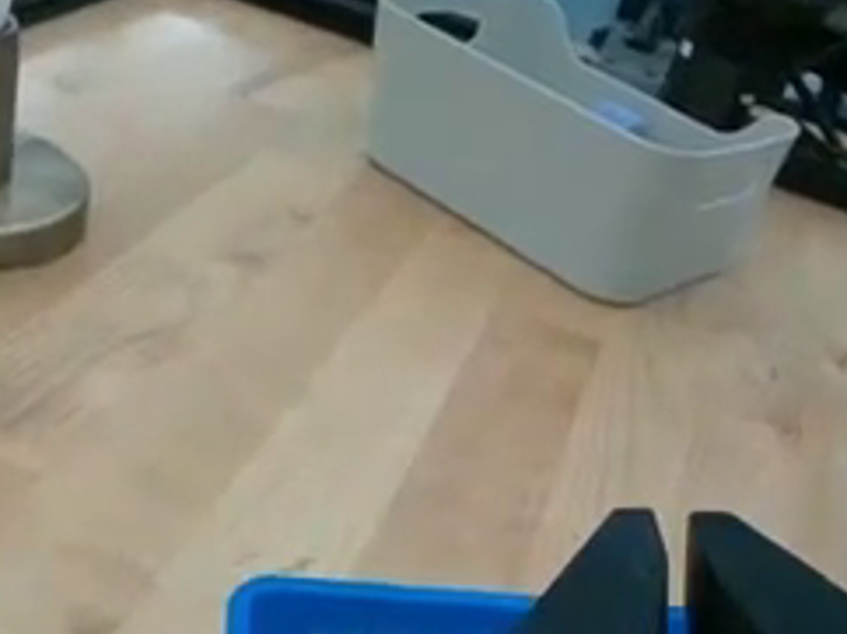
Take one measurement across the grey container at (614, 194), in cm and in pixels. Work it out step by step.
Actual size ≈ 21.1 cm
Opposite edges: (375, 47), (746, 238)
Size in the image = √((746 − 375)² + (238 − 47)²) = 417 px
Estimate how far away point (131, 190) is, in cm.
49.2
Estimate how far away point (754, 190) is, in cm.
58.1
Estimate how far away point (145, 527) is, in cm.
32.5
